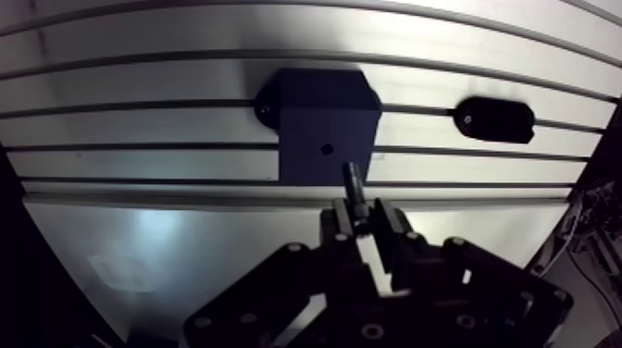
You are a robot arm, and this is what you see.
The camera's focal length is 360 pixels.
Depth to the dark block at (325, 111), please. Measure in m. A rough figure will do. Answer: 0.25 metres
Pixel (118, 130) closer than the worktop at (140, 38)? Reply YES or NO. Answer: NO
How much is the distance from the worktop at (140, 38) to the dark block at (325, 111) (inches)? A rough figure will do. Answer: 7 inches
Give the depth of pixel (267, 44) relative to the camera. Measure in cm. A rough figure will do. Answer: 29 centimetres
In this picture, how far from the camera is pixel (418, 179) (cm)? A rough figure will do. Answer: 40 centimetres
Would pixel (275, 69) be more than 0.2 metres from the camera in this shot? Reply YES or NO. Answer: YES
